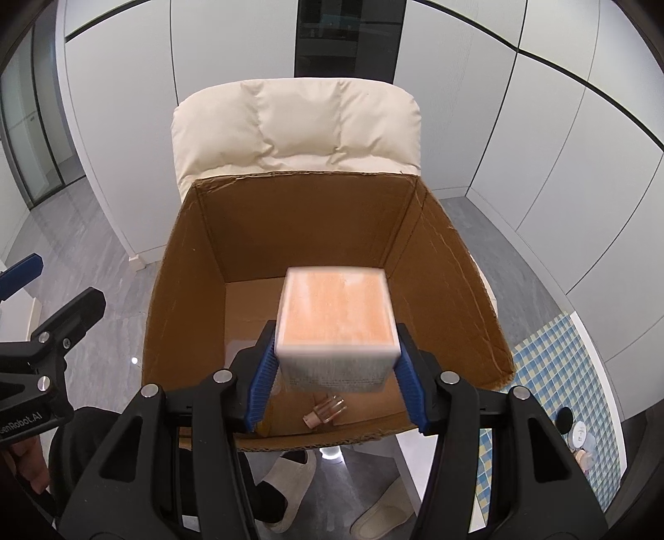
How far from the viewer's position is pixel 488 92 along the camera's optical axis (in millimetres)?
895

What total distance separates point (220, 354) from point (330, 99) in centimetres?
50.1

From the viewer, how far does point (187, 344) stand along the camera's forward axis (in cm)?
22.4

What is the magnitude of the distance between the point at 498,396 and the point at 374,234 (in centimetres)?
34.0

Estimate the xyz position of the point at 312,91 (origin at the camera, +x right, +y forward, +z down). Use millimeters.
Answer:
(-41, 425, -338)

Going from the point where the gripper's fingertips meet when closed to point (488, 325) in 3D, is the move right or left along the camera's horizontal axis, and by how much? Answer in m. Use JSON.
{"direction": "right", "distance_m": 0.147}

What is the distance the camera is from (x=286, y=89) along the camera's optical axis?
41.2cm

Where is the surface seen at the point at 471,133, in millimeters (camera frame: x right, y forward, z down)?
(729, 1084, -682)

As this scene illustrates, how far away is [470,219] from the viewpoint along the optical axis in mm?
1325

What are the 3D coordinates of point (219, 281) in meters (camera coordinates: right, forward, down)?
(-0.186, 0.388, 0.031)

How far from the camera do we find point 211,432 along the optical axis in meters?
0.051

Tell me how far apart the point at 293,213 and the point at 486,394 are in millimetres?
306

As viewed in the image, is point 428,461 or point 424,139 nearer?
point 428,461

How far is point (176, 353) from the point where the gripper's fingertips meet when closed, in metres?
0.169

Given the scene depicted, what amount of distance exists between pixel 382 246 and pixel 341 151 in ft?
0.768

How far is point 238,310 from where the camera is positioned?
399mm

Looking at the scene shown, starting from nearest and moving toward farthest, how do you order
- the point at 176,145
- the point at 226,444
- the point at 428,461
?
the point at 226,444
the point at 428,461
the point at 176,145

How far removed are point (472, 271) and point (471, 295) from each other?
2.6cm

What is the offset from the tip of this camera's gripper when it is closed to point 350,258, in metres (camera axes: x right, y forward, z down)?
(0.027, 0.305, -0.042)

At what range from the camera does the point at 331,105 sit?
444mm

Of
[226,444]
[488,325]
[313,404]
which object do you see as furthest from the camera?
[313,404]

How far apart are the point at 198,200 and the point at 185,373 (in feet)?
0.662

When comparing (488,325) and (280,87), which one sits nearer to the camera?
(488,325)

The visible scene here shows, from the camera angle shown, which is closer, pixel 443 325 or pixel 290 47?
pixel 443 325

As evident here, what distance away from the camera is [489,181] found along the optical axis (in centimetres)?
126.5

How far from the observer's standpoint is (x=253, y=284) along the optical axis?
1.410 feet

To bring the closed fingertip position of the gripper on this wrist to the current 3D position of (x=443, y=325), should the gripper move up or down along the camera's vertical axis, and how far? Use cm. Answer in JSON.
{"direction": "down", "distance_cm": 4.2}
